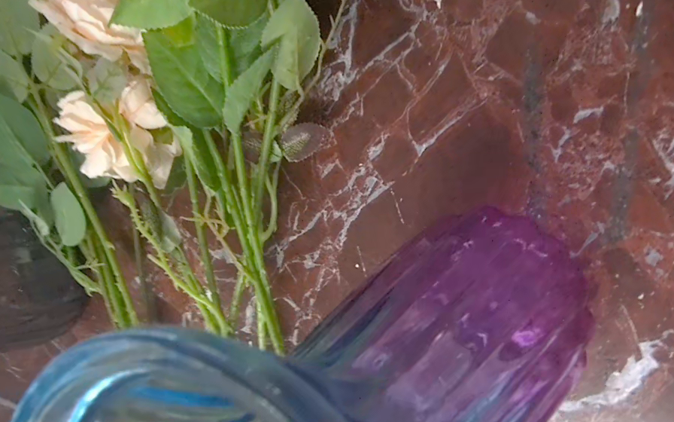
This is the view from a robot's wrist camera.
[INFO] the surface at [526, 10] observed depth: 10.0 inches.
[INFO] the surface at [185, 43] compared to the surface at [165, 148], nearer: The surface at [185, 43].
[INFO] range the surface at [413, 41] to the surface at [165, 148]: 7.0 inches.
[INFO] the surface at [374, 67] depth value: 12.0 inches.
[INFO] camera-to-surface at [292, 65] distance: 11.1 inches.
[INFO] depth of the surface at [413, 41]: 11.4 inches.
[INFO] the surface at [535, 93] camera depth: 10.1 inches.
